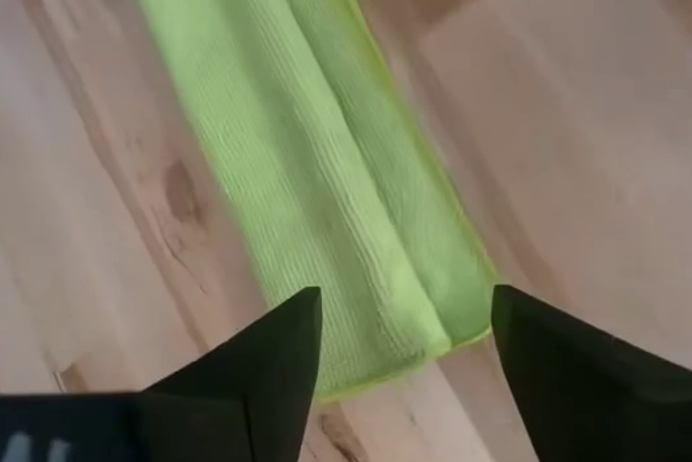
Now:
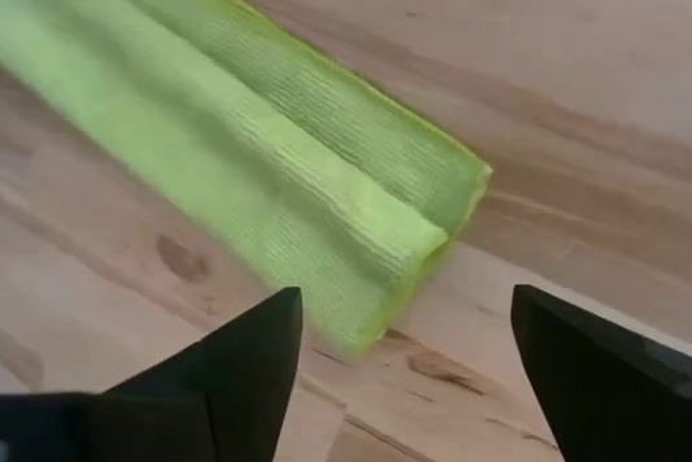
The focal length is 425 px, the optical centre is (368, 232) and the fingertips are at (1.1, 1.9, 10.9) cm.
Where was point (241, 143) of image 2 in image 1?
[317, 168]
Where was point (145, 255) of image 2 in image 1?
[151, 167]
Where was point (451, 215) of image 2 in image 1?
[463, 330]
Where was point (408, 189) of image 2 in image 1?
[435, 287]
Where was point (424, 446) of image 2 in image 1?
out of view
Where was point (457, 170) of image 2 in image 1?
[483, 294]
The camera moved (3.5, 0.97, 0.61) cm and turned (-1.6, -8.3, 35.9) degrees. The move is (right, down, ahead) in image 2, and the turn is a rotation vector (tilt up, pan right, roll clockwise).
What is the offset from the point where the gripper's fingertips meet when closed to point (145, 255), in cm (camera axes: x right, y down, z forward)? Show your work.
Same point in image 1: (151, 167)
Lens distortion: small
Corrected for the turn = (151, 167) rotated by (1.6, 8.3, -35.9) degrees = (220, 273)
Parallax in x = 220 - 145 = 75 px
Pixels from centre = 220 - 368 = -148 px
Depth = (focal length · move right - pixels from centre · move ahead) / parallax = (425 · 3.5 - (-148) · 0.61) / 75 = (1487.5 - (-90.28)) / 75 = 1577.78 / 75 = 21.0 cm
Right of the camera = (x - centre x) · depth / focal length = (145 - 368) · 21.0 / 425 = -11.0 cm
Down from the camera = (y - centre y) · depth / focal length = (255 - 232) · 21.0 / 425 = 1.1 cm
From the fingertips = (right, down, depth) - fingertips = (-11.0, 1.1, 21.0) - (1.1, 1.9, 10.9) = (-12.1, -0.8, 10.1) cm
Between the fingers? no
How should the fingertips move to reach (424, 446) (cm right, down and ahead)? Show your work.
Same point in image 1: out of view, so can't triangulate
Estimated depth ≈ 17.1 cm
Right of the camera = (x - centre x) · depth / focal length = (424 - 368) · 17.1 / 425 = 2.3 cm
Down from the camera = (y - centre y) · depth / focal length = (446 - 232) · 17.1 / 425 = 8.6 cm
From the fingertips = (right, down, depth) - fingertips = (2.3, 8.6, 17.1) - (1.1, 1.9, 10.9) = (1.2, 6.7, 6.2) cm
Between the fingers? no
